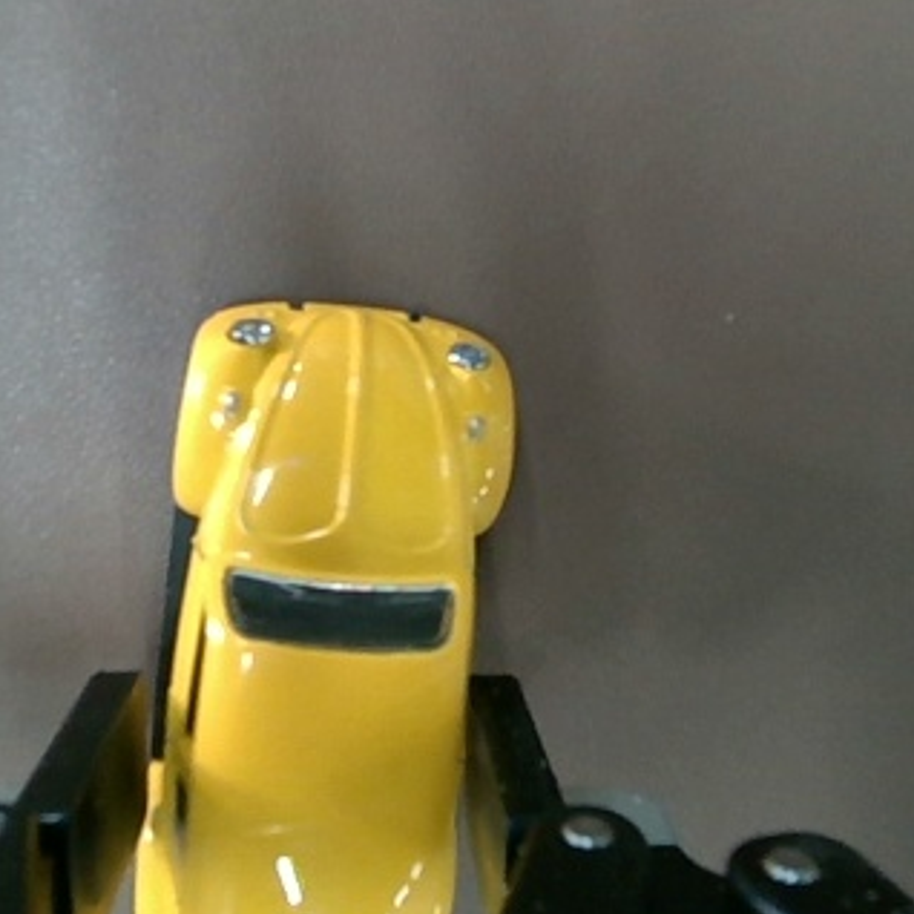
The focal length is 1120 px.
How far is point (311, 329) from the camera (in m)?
0.156
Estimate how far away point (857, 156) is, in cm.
18.0
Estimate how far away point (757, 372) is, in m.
0.180
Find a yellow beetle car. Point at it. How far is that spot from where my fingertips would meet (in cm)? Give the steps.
Where the fingertips would meet: at (301, 729), depth: about 16.4 cm
Yellow beetle car: at (346, 432), depth: about 15.0 cm
Ahead = object depth - fingertip depth = 15.0 - 16.4 = -1.4 cm
Right of the fingertips: about 0.7 cm
Down from the fingertips: about -4.6 cm
Distance = sqrt(ahead^2 + right^2 + down^2) = sqrt((-1.4)^2 + 0.7^2 + (-4.6)^2) = 4.9 cm
